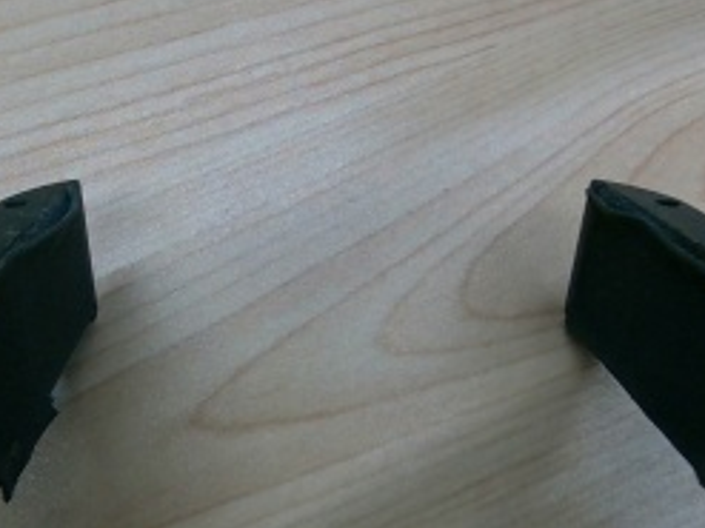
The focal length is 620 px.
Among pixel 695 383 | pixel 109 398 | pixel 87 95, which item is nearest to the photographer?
pixel 695 383

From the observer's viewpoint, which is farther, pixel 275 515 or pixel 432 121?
pixel 432 121

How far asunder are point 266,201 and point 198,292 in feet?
0.07

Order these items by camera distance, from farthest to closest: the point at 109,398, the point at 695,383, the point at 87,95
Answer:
the point at 87,95, the point at 109,398, the point at 695,383

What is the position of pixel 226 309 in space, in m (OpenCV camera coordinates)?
(-0.022, 0.008, 0.105)

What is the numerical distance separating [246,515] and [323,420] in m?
0.02

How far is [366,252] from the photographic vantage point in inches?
4.41

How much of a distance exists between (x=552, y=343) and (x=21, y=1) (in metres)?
0.13

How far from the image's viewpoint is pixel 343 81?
0.13m

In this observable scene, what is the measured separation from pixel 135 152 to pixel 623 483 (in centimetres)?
10.1

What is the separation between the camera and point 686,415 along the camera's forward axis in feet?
0.25

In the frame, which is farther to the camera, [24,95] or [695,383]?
[24,95]

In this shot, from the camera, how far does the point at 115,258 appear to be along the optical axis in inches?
4.16

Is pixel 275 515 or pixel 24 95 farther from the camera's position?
pixel 24 95

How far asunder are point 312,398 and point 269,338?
0.01 m

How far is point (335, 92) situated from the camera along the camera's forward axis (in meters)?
0.12

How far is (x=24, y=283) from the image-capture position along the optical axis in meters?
0.07

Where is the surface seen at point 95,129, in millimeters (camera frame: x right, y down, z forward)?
(-50, -26, 115)

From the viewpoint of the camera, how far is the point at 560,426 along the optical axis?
105 millimetres

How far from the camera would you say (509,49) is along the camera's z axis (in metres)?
0.14

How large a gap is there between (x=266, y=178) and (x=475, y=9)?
0.208 ft

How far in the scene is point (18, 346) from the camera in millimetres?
68

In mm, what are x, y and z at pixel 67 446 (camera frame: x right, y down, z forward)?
(-44, 28, 93)
